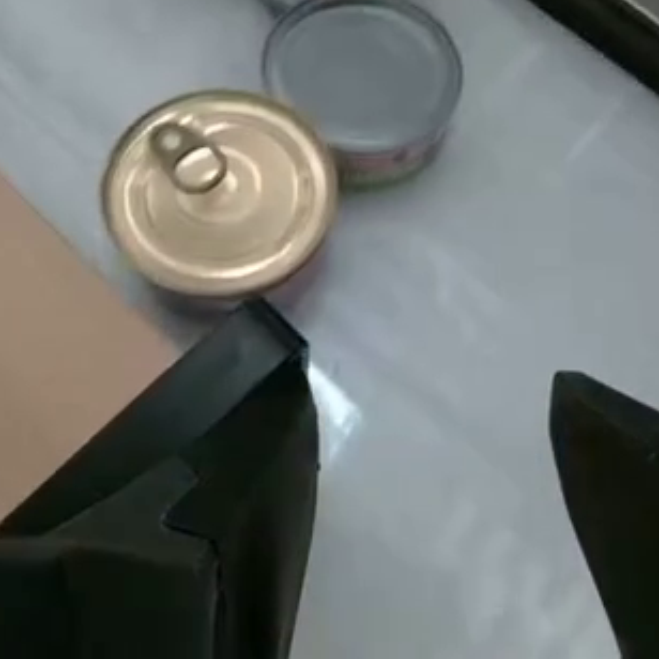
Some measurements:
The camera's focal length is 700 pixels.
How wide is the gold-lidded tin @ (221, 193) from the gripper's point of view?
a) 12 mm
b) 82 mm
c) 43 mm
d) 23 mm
b
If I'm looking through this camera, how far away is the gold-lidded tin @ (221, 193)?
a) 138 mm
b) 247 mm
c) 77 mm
b
